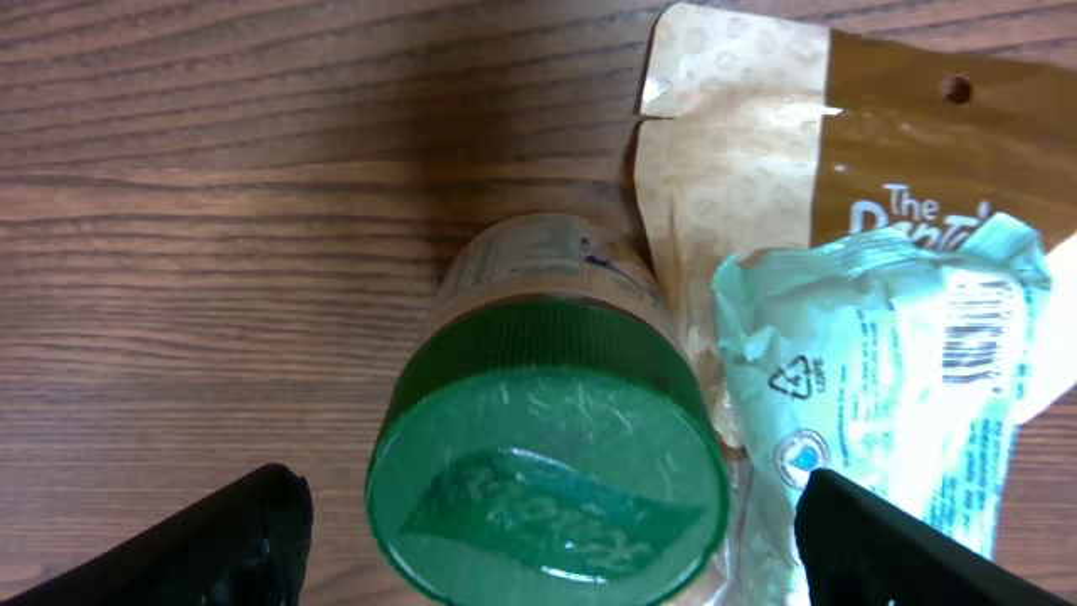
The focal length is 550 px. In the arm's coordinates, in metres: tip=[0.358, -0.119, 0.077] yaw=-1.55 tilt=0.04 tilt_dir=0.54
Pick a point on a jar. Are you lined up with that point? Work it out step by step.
Jar: at (547, 490)
Spot straight below the gripper: (534, 497)
Offset right in the picture ~ 0.003 m
Offset up in the picture ~ 0.003 m
Picture right, in the arm's axes = (cos(yaw), sin(yaw)) = (cos(-1.55), sin(-1.55)) = (0.021, -1.000)
Picture up, in the arm's axes = (-sin(yaw), cos(yaw)) = (1.000, 0.021)
Move = offset right * picture right + offset up * picture up = 0.003 * (0.021, -1.000) + 0.003 * (1.000, 0.021) = (0.003, -0.003) m
Target = tip + move = (0.358, -0.119) + (0.003, -0.003) = (0.361, -0.122) m
Length of the move = sqrt(0.003**2 + (-0.003)**2) = 0.004 m
Lined up (within 0.02 m)? 0.004 < 0.02, so yes
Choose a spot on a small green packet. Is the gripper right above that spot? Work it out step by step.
Small green packet: at (877, 329)
Spot straight below the gripper: (534, 497)
Offset right in the picture ~ 0.071 m
Offset up in the picture ~ 0.020 m
Picture right, in the arm's axes = (cos(yaw), sin(yaw)) = (cos(-1.55), sin(-1.55)) = (0.021, -1.000)
Picture up, in the arm's axes = (-sin(yaw), cos(yaw)) = (1.000, 0.021)
Move = offset right * picture right + offset up * picture up = 0.071 * (0.021, -1.000) + 0.020 * (1.000, 0.021) = (0.021, -0.071) m
Target = tip + move = (0.358, -0.119) + (0.021, -0.071) = (0.379, -0.190) m
Length of the move = sqrt(0.021**2 + (-0.071)**2) = 0.074 m
Lined up (within 0.02 m)? 0.074 >= 0.02, so no
